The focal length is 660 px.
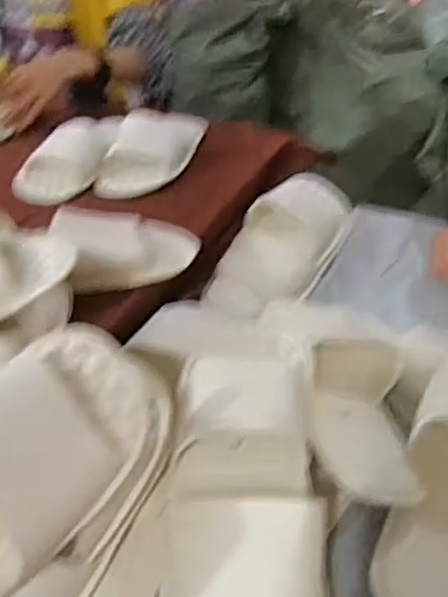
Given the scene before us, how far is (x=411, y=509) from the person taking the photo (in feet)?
1.69

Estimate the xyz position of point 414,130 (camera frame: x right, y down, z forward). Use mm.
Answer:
(580, -514, 2048)

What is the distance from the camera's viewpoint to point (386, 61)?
220.9cm

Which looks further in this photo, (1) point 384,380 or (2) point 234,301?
(2) point 234,301

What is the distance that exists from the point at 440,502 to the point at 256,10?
2215mm

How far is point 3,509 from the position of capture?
398 mm

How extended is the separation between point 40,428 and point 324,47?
6.261 feet

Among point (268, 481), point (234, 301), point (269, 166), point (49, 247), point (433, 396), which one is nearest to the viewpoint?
point (268, 481)

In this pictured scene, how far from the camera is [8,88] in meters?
0.98

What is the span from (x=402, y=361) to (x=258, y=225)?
27.6cm

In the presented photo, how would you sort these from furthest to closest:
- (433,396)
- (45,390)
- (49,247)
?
(433,396) → (49,247) → (45,390)

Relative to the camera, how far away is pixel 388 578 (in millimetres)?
482

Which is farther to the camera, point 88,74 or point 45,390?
point 88,74

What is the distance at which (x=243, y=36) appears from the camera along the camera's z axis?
2.39 meters

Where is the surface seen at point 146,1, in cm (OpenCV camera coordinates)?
(-13.9, -53.2, 118.3)

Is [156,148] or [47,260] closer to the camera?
[47,260]

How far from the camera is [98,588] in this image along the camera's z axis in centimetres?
46.0

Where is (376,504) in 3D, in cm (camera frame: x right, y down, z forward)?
(11.7, 15.9, 51.4)

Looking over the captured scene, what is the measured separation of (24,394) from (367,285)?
0.54 metres

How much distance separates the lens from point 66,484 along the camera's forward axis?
415 millimetres

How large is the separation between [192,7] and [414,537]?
221.6cm

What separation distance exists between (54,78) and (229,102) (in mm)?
1450

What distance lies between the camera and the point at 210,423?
504 millimetres
